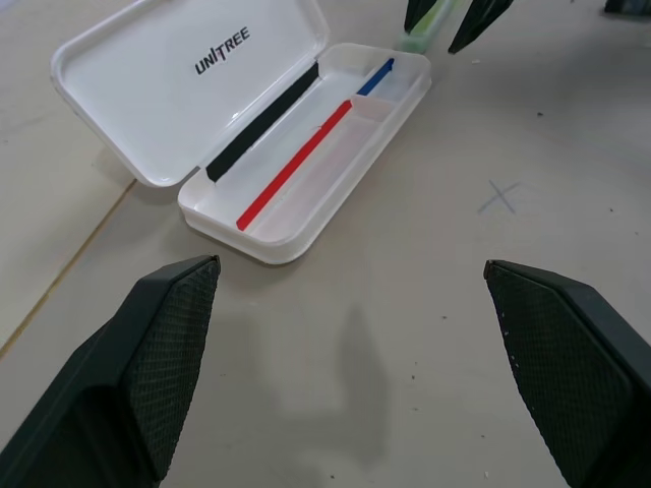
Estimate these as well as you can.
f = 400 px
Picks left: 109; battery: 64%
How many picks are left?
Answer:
109 picks.
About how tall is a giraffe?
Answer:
An adult giraffe is roughly 4.5 to 5.5 metres tall.
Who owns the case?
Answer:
Can't tell from the photo.
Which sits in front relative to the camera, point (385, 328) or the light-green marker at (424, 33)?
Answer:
point (385, 328)
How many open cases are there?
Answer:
Just one.
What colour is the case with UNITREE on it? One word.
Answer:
White
